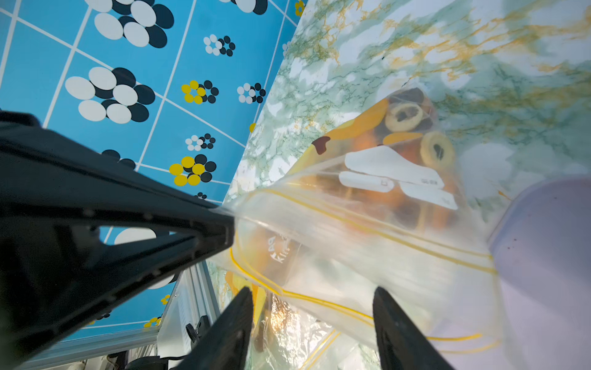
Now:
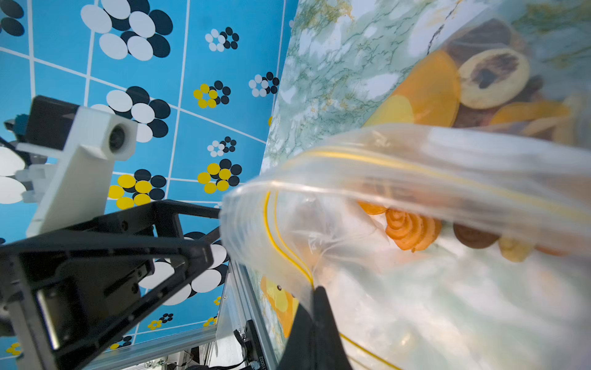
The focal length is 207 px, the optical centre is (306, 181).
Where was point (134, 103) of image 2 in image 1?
[118, 83]
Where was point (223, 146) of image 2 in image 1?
[201, 142]
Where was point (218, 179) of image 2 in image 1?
[190, 173]
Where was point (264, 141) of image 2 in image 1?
[243, 144]
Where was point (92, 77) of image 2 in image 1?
[78, 50]
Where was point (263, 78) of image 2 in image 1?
[251, 87]
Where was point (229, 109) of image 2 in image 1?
[214, 109]
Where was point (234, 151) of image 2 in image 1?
[212, 148]
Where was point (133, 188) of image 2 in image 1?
hidden
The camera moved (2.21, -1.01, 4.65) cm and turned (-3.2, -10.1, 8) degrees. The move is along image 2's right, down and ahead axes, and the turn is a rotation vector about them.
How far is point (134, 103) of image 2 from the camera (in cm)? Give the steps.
Match in image 1: (118, 83)
Lens distortion: small, but non-square pixels can throw off triangulation
Depth by eye ≈ 38.0 cm
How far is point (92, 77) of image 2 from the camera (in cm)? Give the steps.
Match in image 1: (78, 50)
Lens distortion: small, but non-square pixels can throw off triangulation
Depth by eye ≈ 34.4 cm
